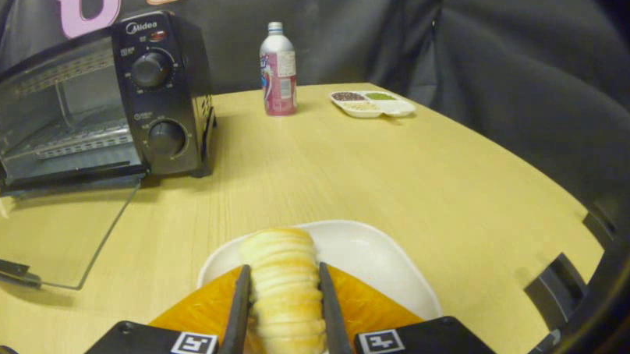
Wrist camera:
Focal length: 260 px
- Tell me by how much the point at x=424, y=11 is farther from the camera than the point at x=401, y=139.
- 9.8 inches
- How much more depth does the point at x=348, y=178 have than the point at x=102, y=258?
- 5.2 inches
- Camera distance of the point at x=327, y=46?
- 26.0 inches
